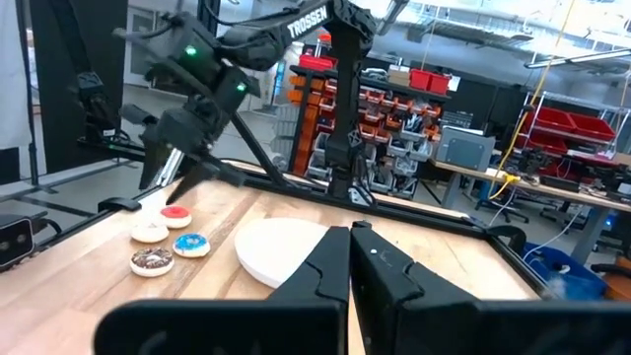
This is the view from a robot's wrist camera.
Input: As seen in the photo, which lies farther from the camera: the point at (314, 244) or the point at (556, 171)?
Output: the point at (556, 171)
Input: Is it the case that the point at (105, 188) is closer to the camera than the point at (142, 249)? Answer yes or no.
Output: no
Input: In this photo, does the point at (193, 109) lie less than 0.2m from the point the shot was taken from? Answer yes or no.
Output: no
Input: Who's closer to the camera, the point at (508, 76) or the point at (433, 105)?
Output: the point at (433, 105)
Input: Measure how far the point at (105, 188) and the point at (433, 105) are from each other. Measure in m.
Output: 2.46m
Input: Can you estimate how far the point at (193, 109) is from the point at (508, 76)? Measure in m.
Output: 4.73m
